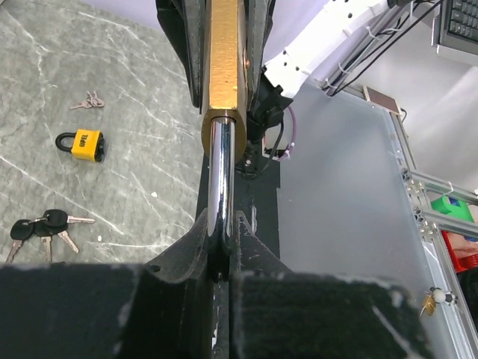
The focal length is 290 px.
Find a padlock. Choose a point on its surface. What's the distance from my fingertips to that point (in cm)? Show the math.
Where the fingertips would meet: at (226, 216), depth ≈ 14.9 cm
Padlock: at (88, 142), depth ≈ 44.8 cm
Ahead = object depth − fingertip depth = 44.8 − 14.9 = 29.9 cm
Right of the fingertips ≈ -22.5 cm
Down from the fingertips ≈ -7.8 cm
Straight-line distance = √(ahead² + right² + down²) = √(29.9² + (-22.5)² + (-7.8)²) = 38.2 cm
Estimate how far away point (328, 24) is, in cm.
43.3
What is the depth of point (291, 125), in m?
0.698
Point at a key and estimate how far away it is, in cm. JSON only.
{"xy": [22, 229], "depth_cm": 37.5}
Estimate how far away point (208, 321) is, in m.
0.073
